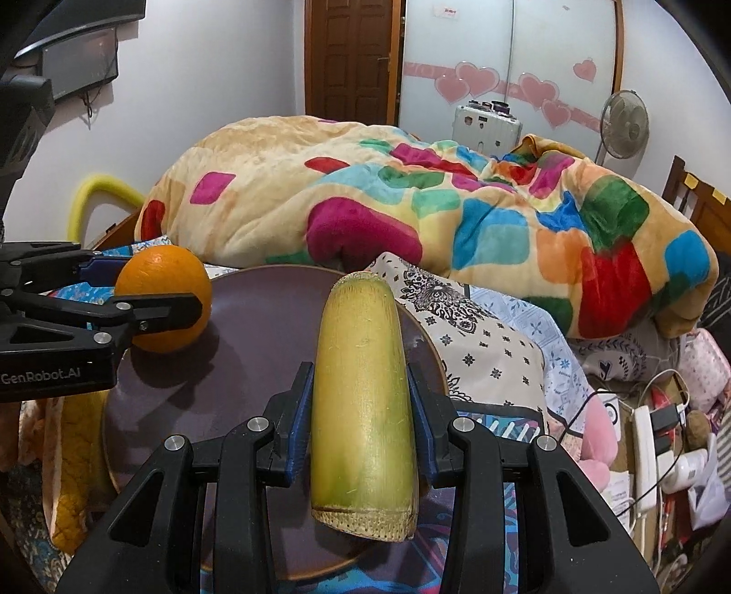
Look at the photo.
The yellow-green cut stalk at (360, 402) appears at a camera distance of 8.4 cm.
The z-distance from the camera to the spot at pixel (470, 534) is 3.8 cm.
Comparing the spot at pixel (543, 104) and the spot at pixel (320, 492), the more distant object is the spot at pixel (543, 104).
